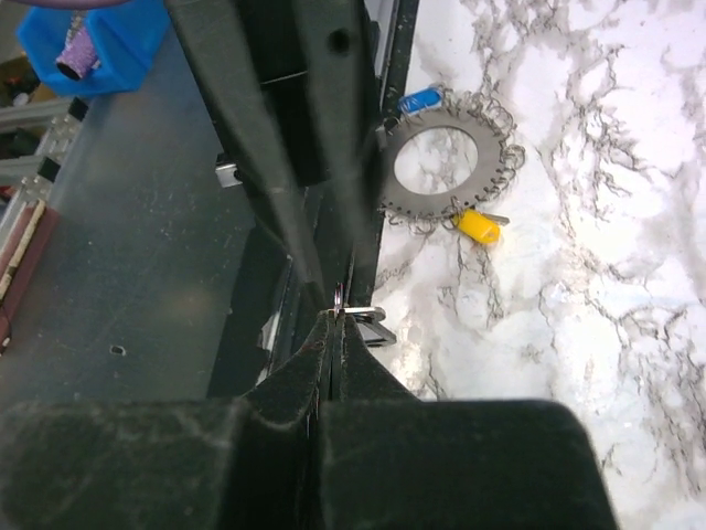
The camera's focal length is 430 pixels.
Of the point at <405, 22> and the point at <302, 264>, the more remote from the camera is the point at <405, 22>.
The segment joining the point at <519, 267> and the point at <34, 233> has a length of 610 millimetres.
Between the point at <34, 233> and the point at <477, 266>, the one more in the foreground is the point at <477, 266>.
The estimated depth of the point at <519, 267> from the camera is 373 millimetres.
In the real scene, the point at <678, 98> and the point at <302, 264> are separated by 422 millimetres, point to point.
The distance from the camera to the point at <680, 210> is 348 millimetres.
